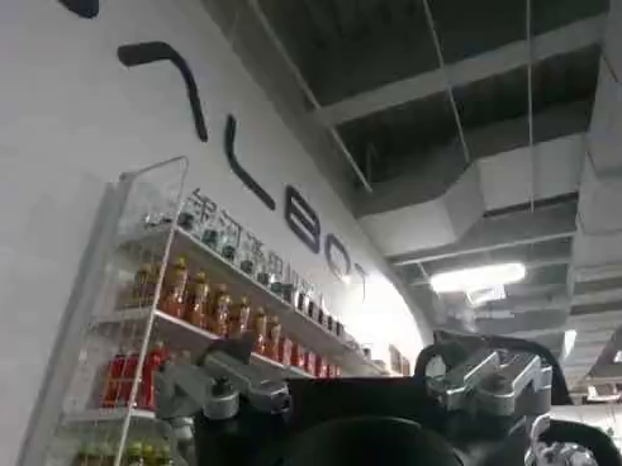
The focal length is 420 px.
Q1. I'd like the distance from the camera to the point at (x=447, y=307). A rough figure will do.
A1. 20ft

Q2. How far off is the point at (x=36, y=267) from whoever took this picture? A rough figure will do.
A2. 5ft

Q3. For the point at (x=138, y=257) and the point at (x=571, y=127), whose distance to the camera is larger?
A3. the point at (x=571, y=127)

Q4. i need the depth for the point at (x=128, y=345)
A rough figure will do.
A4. 5ft

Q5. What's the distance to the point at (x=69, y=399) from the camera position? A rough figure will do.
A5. 5ft

